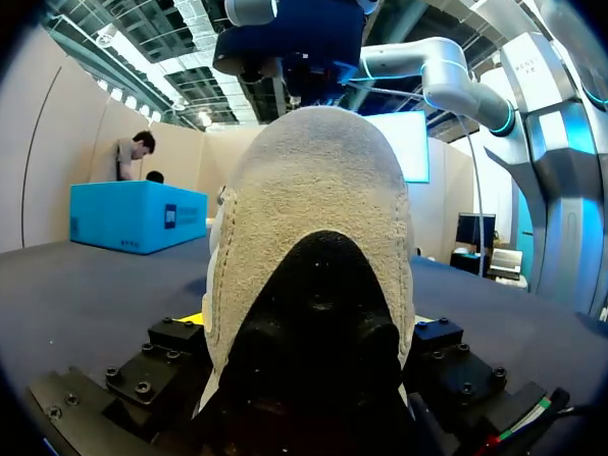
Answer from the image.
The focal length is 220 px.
- which nearer the spot at pixel 407,66 or the spot at pixel 356,213: The spot at pixel 356,213.
- deeper object, the spot at pixel 342,178 vs the spot at pixel 477,151: The spot at pixel 477,151.
- the spot at pixel 273,159 vs the spot at pixel 148,121 nearer: The spot at pixel 273,159.
- distance camera to the spot at pixel 160,254: 13.8 inches.
- measured distance the spot at pixel 407,66 to the spot at pixel 477,151: 126.9 inches.
- the spot at pixel 160,254–the spot at pixel 342,178 distance: 16.2 inches.
- 3D distance between the spot at pixel 148,121 and the spot at pixel 273,159: 110.8 inches.
